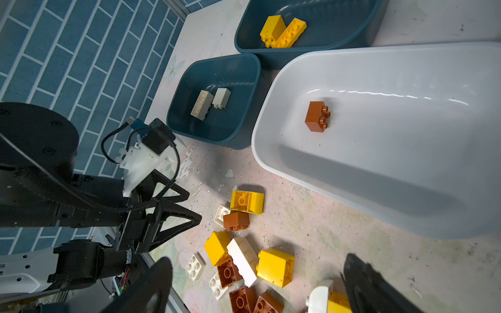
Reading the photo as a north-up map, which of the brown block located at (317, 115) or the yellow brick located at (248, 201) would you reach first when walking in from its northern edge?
the brown block
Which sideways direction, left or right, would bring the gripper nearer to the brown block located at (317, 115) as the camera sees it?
right
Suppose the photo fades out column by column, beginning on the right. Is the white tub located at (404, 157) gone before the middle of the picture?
yes
